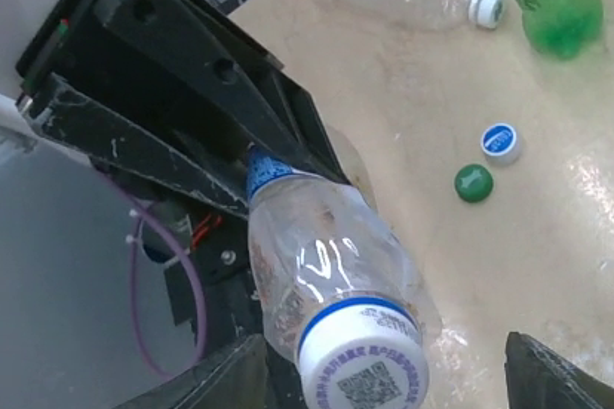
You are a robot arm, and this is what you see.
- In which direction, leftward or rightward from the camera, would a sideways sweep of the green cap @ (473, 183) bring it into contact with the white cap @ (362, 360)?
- leftward
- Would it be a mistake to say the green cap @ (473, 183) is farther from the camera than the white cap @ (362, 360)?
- no
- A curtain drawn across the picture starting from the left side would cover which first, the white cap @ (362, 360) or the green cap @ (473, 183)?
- the white cap
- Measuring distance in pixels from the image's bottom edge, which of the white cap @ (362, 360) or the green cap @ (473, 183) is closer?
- the white cap
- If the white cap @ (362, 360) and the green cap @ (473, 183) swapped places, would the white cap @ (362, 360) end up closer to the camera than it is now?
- no
